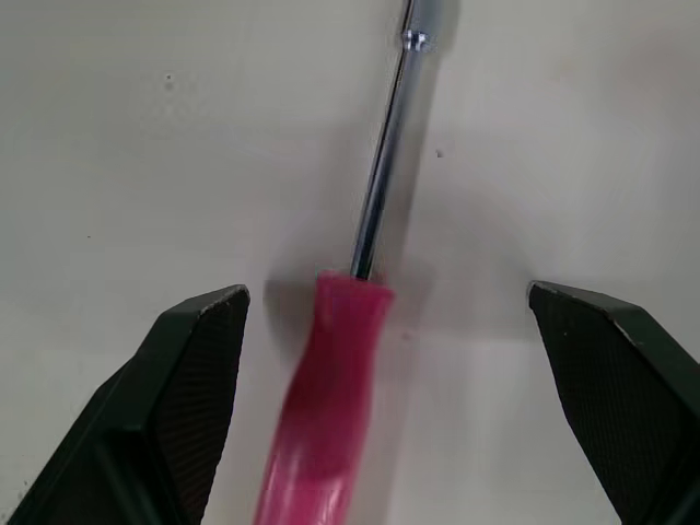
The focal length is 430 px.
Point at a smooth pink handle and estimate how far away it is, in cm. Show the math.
Position in the image: (322, 427)
Opposite edges: (287, 397), (369, 417)
Span in pixels = sqrt((369 - 287)^2 + (417 - 397)^2) = 84 px
Real span: about 1.9 cm
Depth = focal length * real span / span in pixels = 430 * 1.9 / 84 = 9.7 cm
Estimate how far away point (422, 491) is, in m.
0.100
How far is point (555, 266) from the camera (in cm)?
9.7
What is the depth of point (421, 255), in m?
0.100
